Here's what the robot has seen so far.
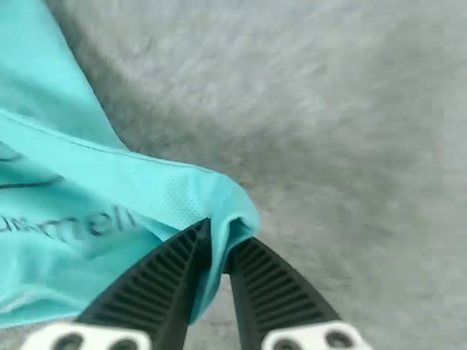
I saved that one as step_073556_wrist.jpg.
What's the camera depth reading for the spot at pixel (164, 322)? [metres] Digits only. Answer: 0.082
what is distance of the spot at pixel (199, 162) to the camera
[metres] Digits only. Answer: 0.218
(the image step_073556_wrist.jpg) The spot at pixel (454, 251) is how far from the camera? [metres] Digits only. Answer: 0.264
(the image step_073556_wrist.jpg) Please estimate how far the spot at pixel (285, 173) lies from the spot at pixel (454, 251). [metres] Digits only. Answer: 0.156
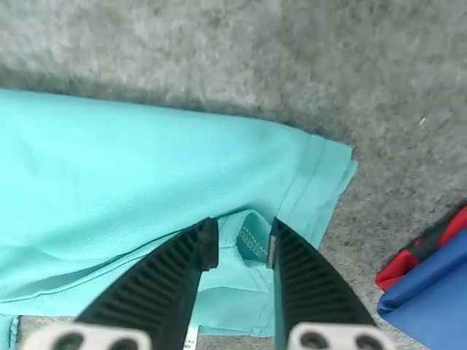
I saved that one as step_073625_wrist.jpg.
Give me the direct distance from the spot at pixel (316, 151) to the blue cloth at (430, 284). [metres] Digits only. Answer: 0.089
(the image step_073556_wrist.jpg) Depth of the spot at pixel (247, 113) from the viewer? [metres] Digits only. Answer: 0.218
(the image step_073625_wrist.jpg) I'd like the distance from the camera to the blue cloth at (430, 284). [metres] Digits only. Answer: 0.165
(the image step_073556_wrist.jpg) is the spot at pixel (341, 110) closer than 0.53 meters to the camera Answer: Yep.
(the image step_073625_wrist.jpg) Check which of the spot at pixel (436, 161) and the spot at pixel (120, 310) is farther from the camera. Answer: spot at pixel (436, 161)
